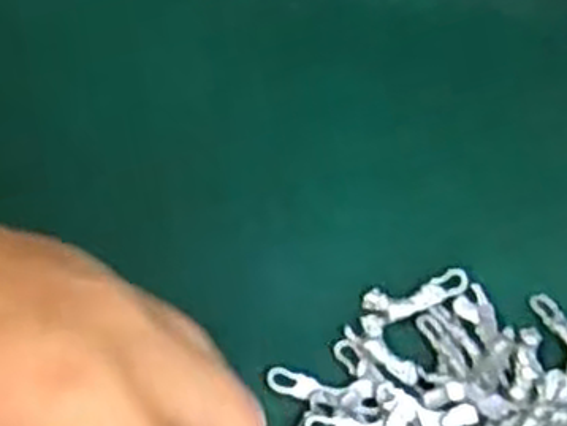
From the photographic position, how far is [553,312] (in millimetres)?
303

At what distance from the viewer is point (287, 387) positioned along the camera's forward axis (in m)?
0.286

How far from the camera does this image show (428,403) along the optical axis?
11.10 inches

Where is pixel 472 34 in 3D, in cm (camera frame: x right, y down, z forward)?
(5.5, -5.3, 33.6)

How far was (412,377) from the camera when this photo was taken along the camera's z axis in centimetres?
28.9

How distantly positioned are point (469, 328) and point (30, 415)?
0.134 meters

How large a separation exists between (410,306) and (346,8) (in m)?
0.094

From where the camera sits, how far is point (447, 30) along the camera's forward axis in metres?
0.335

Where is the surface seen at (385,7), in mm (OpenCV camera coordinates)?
(30, -62, 334)

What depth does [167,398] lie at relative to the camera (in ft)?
0.758

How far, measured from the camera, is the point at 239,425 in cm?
24.4

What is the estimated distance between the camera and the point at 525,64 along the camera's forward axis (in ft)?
1.100

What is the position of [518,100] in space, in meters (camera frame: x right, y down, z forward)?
(0.067, -0.033, 0.331)

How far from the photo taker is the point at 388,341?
295mm
